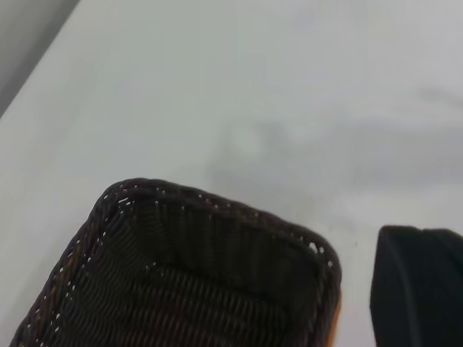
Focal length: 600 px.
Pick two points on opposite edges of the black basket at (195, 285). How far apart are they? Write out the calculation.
Actual size: about 23.3 cm
Edges: (52, 271), (340, 271)
Size in the image = 340 - 52 = 288 px
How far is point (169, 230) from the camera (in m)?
0.559
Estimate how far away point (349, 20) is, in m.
0.784
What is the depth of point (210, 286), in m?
0.572
